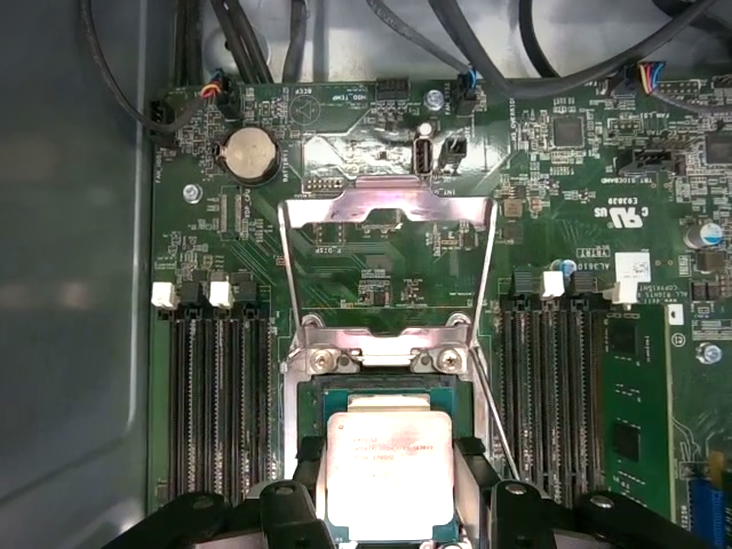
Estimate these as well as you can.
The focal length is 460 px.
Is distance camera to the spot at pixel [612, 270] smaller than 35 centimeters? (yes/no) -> yes
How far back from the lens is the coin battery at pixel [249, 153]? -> 17.2 centimeters
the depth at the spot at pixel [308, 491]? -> 11.7 centimeters
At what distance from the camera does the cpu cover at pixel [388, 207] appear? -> 17.4 centimeters
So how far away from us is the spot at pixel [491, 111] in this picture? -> 17.6 centimeters
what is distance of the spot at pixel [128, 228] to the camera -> 16.6 centimeters
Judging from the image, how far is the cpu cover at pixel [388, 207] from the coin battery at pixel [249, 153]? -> 5.6 centimeters
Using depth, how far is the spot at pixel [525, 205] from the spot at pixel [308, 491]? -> 12.6 centimeters
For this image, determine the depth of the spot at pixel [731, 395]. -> 16.7 centimeters
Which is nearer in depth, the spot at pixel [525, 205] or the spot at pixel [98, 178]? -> the spot at pixel [98, 178]
